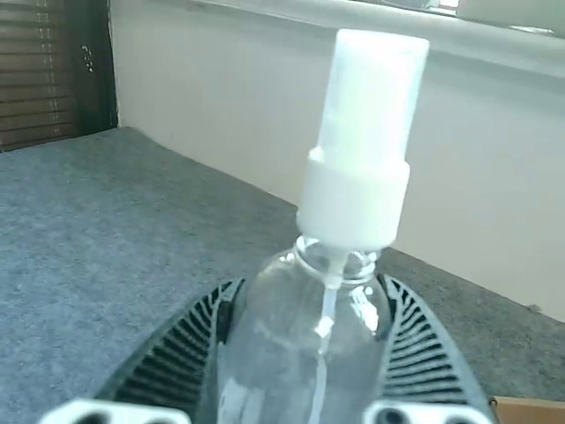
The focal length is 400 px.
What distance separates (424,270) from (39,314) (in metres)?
0.361

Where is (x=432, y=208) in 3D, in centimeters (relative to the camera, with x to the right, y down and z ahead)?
(16.3, -0.5, 46.5)

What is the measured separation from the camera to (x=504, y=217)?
0.423 metres

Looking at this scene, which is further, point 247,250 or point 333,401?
point 247,250

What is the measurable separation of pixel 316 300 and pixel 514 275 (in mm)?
421

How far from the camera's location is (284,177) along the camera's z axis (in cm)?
57.7

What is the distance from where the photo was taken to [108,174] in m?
0.509

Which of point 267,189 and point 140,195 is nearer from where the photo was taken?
point 140,195

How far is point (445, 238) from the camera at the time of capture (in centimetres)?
47.0

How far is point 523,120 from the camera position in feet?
1.236

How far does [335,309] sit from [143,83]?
27.07 inches

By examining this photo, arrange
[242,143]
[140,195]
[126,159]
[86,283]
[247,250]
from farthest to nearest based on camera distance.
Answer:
1. [242,143]
2. [126,159]
3. [140,195]
4. [247,250]
5. [86,283]

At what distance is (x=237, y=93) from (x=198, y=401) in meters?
0.534

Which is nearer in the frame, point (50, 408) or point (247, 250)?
point (50, 408)

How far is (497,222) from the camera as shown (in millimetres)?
429

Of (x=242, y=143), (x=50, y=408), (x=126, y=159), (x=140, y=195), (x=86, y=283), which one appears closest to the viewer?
(x=50, y=408)

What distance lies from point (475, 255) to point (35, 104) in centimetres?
68.9

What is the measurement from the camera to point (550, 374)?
33.7 cm

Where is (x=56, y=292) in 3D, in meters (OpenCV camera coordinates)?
(-0.203, 0.069, 0.343)

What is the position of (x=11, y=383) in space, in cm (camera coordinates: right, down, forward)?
(-19.4, 11.9, 27.3)

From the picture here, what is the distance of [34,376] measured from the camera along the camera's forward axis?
0.917ft

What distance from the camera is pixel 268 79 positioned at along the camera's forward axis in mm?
528
